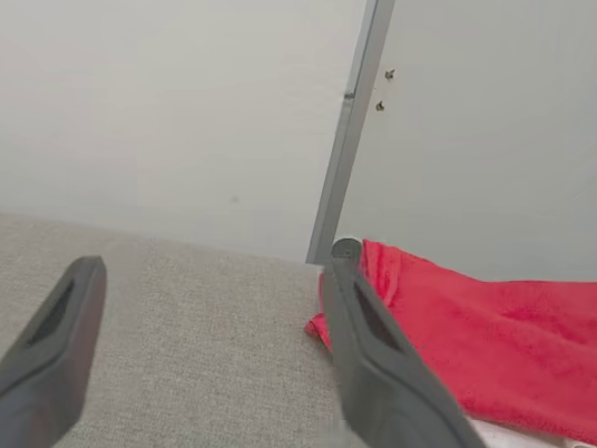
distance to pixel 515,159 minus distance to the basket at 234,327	no basket visible
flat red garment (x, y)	541,369
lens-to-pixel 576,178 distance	70.5 cm
